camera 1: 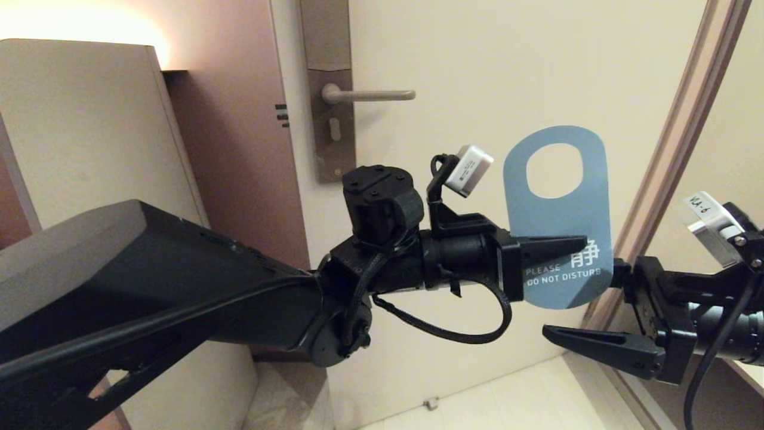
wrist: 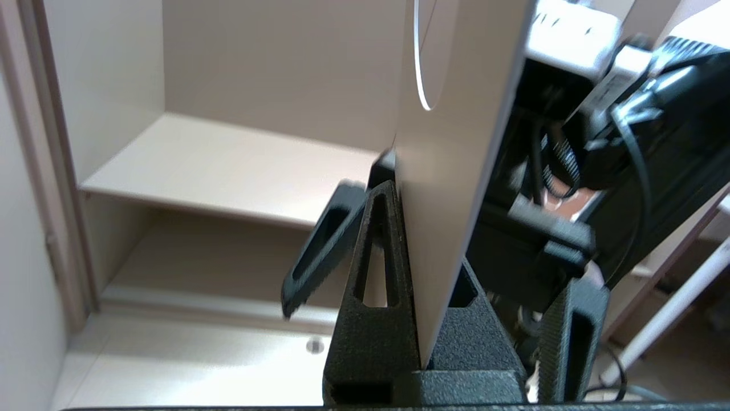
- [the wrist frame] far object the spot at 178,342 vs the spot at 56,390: spot at 178,342
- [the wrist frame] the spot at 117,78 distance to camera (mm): 844
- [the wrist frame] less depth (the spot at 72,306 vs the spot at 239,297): spot at 72,306
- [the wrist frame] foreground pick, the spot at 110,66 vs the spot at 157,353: spot at 110,66
